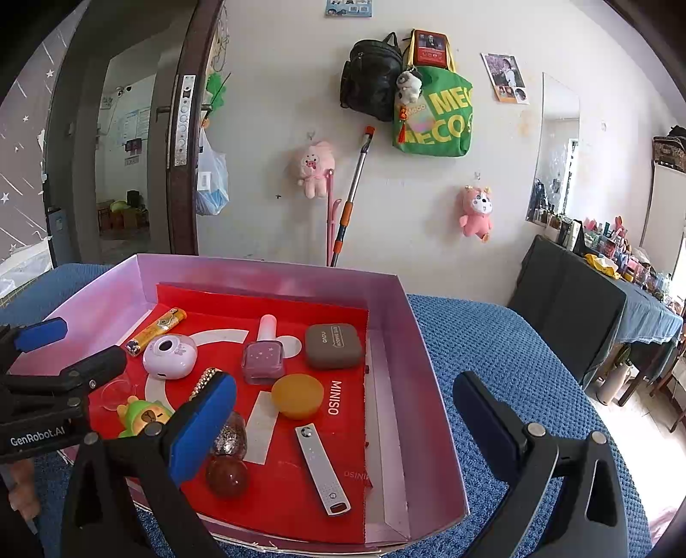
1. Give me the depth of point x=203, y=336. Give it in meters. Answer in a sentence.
The distance from the camera to point x=203, y=336 is 0.234 meters.
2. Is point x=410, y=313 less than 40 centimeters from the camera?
yep
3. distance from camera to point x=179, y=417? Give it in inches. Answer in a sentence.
The estimated depth of point x=179, y=417 from the camera is 2.7 inches.
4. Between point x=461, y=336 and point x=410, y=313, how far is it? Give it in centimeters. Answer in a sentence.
The 3D distance between point x=410, y=313 and point x=461, y=336 comes to 13.8 centimeters.
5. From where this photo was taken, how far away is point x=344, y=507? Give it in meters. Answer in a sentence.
In camera coordinates, point x=344, y=507 has a depth of 0.111 meters.
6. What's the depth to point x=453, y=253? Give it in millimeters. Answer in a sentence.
Point x=453, y=253 appears at a camera distance of 1155 millimeters.
